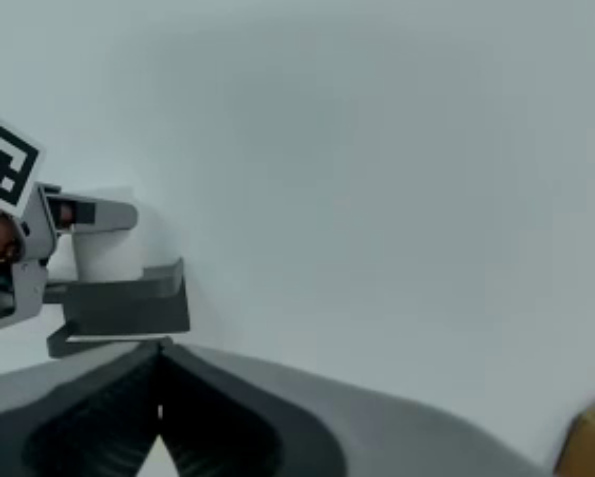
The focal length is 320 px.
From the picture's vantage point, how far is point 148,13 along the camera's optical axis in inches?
12.58

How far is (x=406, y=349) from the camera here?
18.36 inches

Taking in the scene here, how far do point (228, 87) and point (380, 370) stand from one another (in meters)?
0.421

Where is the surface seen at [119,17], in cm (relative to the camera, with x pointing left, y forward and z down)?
(20.8, 30.9, -29.2)

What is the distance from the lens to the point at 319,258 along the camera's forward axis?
16.36 inches

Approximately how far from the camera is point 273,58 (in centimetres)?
36.9

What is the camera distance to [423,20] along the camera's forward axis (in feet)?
1.372

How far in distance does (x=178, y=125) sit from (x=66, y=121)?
0.152 metres

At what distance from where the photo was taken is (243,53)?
359 millimetres

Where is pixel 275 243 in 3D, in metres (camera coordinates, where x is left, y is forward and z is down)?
(0.026, 0.399, 0.007)

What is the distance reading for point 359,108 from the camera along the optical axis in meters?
0.405

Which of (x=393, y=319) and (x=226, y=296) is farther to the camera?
(x=393, y=319)

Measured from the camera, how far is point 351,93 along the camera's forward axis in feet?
1.314

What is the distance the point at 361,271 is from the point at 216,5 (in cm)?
38.6

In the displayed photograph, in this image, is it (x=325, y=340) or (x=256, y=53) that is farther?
(x=325, y=340)

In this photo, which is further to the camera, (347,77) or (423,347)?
(423,347)

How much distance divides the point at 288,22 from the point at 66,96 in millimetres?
309

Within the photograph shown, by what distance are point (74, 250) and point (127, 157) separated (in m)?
0.134

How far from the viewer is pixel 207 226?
37.5 centimetres

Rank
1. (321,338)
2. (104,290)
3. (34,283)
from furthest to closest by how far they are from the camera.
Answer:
(321,338), (104,290), (34,283)

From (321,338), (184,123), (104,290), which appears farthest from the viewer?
(321,338)

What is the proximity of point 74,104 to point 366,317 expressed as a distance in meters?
0.470

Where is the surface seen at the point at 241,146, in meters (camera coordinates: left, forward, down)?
(0.062, 0.373, -0.109)
